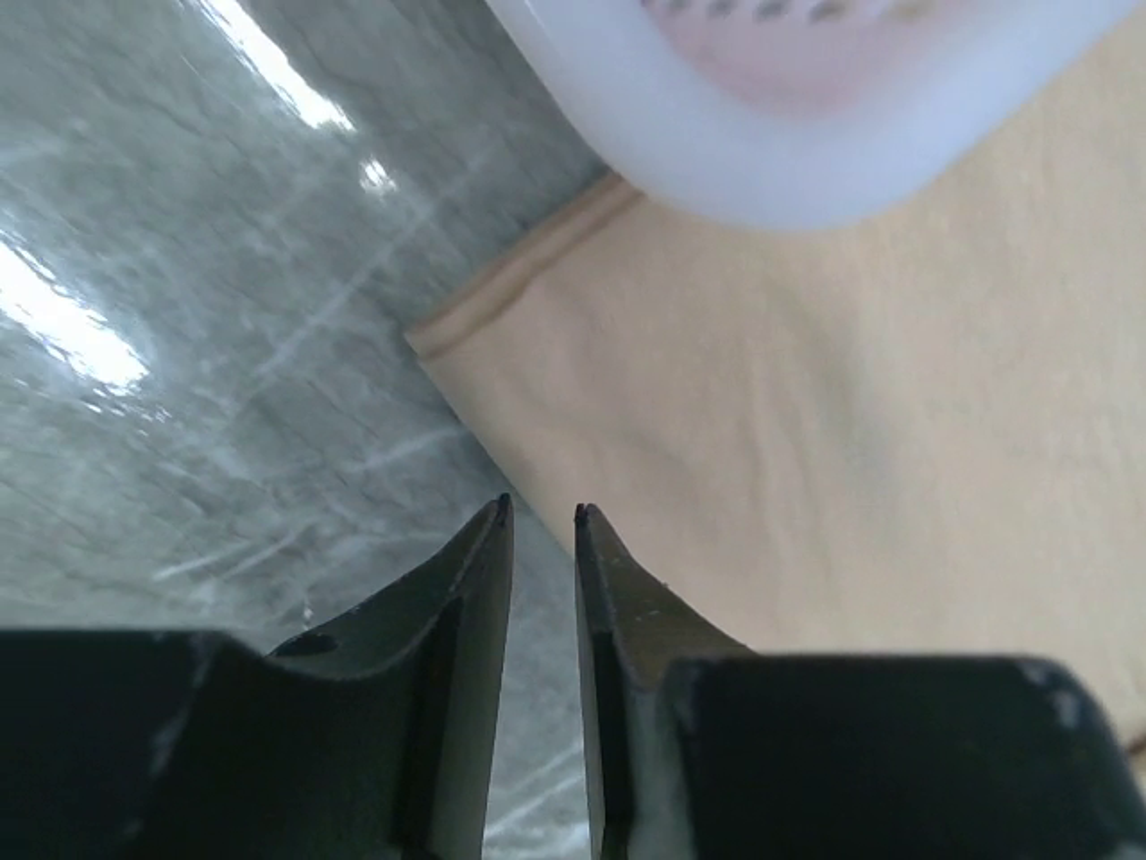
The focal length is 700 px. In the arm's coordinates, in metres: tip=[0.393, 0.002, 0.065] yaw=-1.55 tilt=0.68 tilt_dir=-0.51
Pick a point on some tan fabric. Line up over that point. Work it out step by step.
Tan fabric: pixel (865, 434)
Where the gripper would land: (479, 445)
Gap right in the image ~ 0.137 m
Gap up in the image ~ -0.011 m
Image right, in the arm's axes = (cos(yaw), sin(yaw)) = (cos(-1.55), sin(-1.55)) = (0.021, -1.000)
Image up, in the arm's axes = (-sin(yaw), cos(yaw)) = (1.000, 0.021)
Move = gap right * image right + gap up * image up = 0.137 * (0.021, -1.000) + (-0.011) * (1.000, 0.021) = (-0.008, -0.137) m
Target = tip + move = (0.393, 0.002) + (-0.008, -0.137) = (0.385, -0.135) m
Length of the move = sqrt((-0.008)**2 + (-0.137)**2) = 0.137 m
Lined up to begin with (within 0.02 m)? 0.137 >= 0.02, so no
